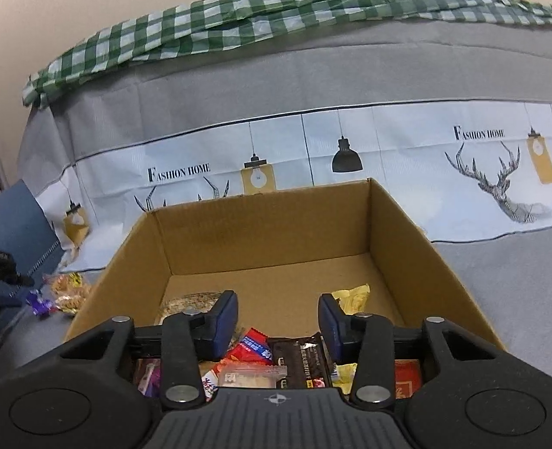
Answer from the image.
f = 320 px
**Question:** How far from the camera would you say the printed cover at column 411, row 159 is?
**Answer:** The camera is 56.8 cm from the printed cover at column 411, row 159.

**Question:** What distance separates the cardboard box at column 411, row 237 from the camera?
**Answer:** That's 27.1 cm.

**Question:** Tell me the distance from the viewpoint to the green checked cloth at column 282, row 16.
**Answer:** I'd estimate 53.5 cm.

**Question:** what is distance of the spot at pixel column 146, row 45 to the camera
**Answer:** The camera is 53.3 cm from the spot at pixel column 146, row 45.

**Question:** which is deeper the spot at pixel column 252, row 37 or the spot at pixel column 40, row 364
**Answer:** the spot at pixel column 252, row 37

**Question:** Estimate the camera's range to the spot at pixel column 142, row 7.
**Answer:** Estimated at 63.4 cm.

